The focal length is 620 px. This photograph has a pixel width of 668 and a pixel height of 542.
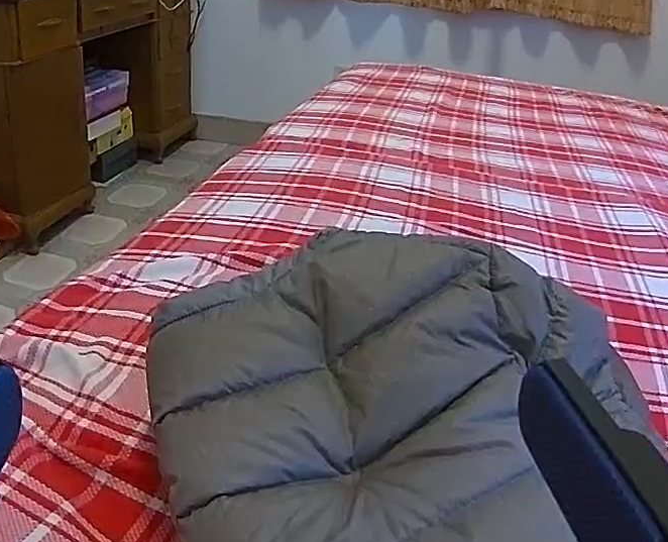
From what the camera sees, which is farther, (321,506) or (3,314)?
(3,314)

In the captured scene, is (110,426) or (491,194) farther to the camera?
(491,194)

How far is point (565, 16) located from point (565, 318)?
6.899 ft

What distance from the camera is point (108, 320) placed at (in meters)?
0.499

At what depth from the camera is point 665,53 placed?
2092mm

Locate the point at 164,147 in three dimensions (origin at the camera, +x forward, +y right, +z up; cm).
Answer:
(245.5, -69.1, 49.9)

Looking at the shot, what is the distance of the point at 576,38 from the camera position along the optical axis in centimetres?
216.4

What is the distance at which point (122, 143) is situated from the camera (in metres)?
2.254

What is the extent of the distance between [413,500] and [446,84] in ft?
4.031

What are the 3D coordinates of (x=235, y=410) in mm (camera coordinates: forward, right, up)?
(312, -49, -72)

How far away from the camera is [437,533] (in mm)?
252

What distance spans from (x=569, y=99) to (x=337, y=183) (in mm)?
818

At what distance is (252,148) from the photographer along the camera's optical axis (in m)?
0.916

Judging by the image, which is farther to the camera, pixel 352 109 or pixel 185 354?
pixel 352 109

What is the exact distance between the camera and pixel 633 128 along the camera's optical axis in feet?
3.818

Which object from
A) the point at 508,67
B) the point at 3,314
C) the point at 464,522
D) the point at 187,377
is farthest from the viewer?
the point at 508,67

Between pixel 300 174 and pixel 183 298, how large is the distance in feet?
1.565

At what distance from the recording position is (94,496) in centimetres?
34.7

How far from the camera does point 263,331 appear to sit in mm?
347

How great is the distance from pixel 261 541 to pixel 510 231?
53.8cm

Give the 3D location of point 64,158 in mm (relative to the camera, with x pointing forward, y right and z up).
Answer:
(1782, -835, 335)

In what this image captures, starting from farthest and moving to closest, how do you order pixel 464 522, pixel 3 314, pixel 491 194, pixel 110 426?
1. pixel 3 314
2. pixel 491 194
3. pixel 110 426
4. pixel 464 522

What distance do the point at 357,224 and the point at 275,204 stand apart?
0.105 meters
